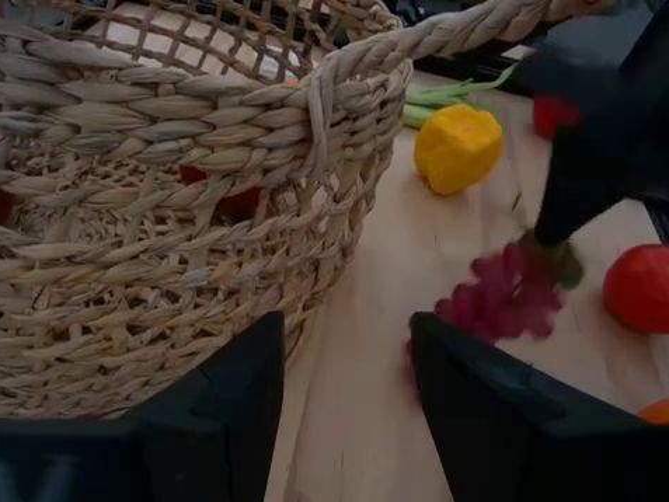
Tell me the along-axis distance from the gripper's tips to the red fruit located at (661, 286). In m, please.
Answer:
approx. 0.233 metres
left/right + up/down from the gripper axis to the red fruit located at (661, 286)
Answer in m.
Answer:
right by 0.266 metres, down by 0.089 metres
